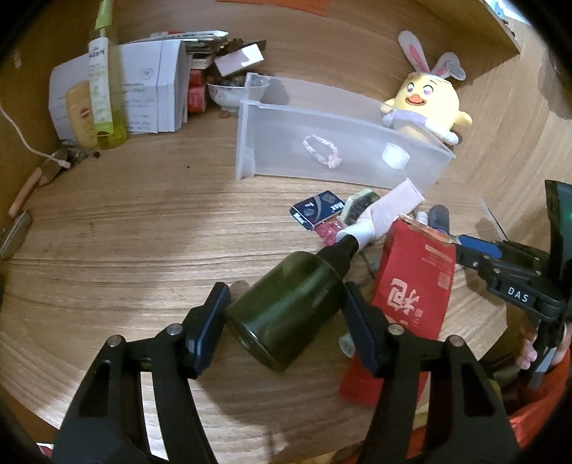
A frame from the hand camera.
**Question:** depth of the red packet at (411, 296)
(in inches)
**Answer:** 4.5 inches

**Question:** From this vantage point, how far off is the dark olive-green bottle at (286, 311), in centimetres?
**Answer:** 8.9 centimetres

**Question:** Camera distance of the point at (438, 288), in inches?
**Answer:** 4.5 inches

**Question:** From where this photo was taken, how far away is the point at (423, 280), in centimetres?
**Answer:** 11.8 centimetres

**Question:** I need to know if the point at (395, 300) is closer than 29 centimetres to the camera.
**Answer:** yes

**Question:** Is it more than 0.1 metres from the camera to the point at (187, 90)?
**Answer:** yes

